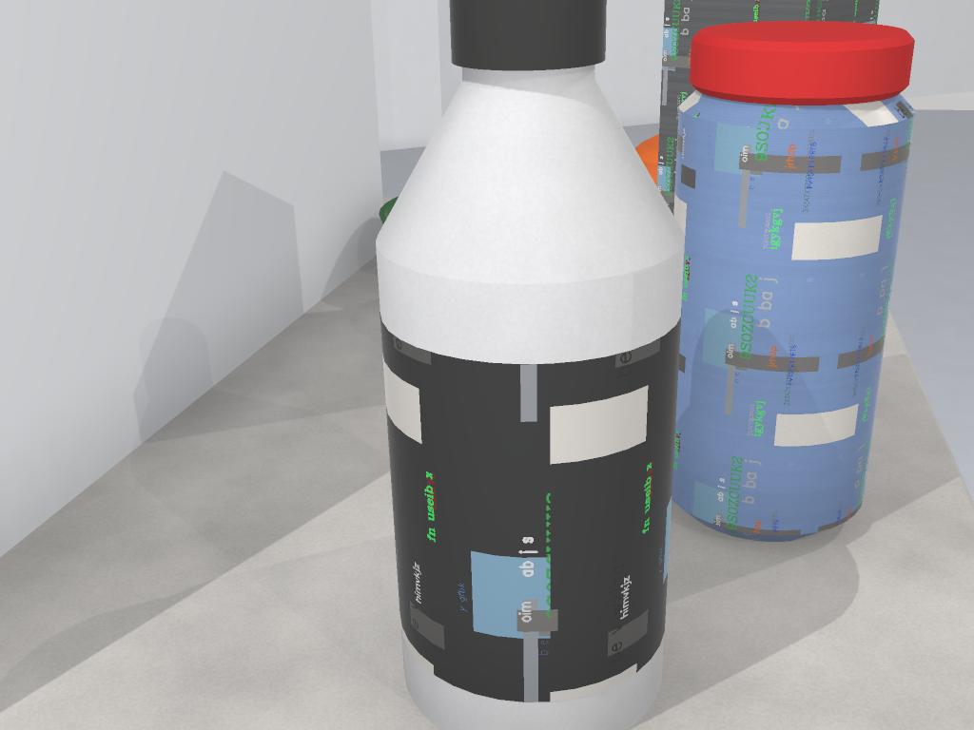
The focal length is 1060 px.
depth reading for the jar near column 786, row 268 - 27.3 cm
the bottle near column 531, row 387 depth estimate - 20.0 cm
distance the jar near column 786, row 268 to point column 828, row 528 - 8.2 cm
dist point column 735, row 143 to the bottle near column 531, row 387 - 10.5 cm
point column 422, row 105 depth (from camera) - 402.8 cm
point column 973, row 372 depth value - 202.4 cm
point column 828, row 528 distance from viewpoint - 30.6 cm
